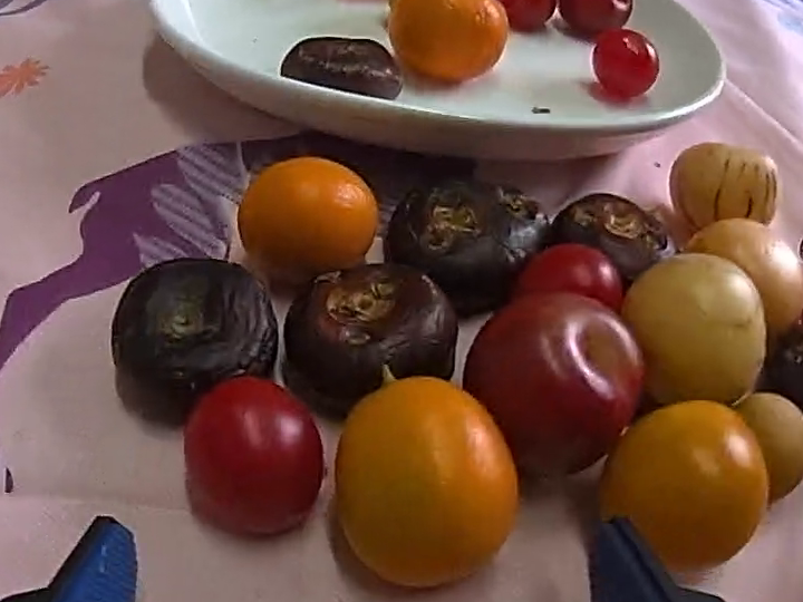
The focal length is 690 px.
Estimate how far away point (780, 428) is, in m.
0.142
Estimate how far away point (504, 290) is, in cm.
18.2
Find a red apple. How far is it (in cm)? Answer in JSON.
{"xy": [555, 380], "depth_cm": 13.3}
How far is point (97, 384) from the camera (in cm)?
16.6
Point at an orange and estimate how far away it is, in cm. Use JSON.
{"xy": [446, 29], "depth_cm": 23.5}
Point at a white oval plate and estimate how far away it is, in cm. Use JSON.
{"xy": [249, 7], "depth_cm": 29.3}
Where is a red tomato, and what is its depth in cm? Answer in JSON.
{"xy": [254, 455], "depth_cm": 13.1}
